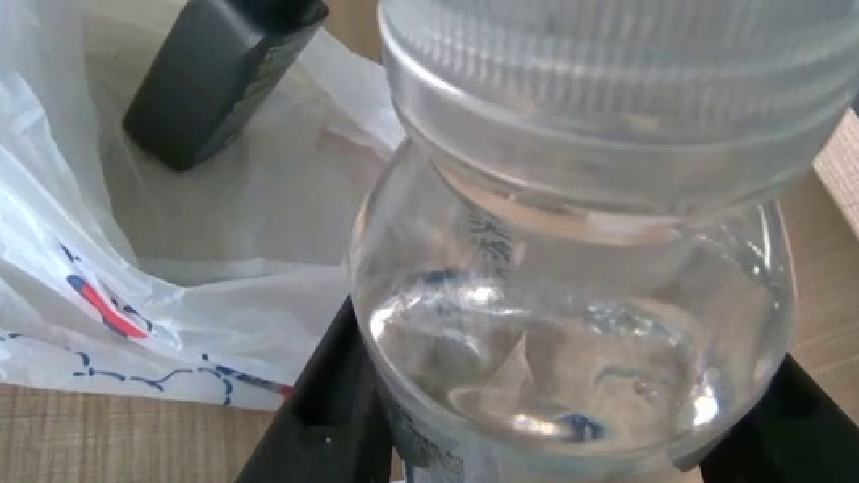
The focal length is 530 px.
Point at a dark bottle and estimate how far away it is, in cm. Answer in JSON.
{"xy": [236, 41], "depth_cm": 22.9}
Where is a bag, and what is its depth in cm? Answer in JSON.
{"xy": [157, 314], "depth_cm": 19.4}
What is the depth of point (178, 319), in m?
0.199
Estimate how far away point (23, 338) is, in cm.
18.0
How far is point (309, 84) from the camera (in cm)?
32.4
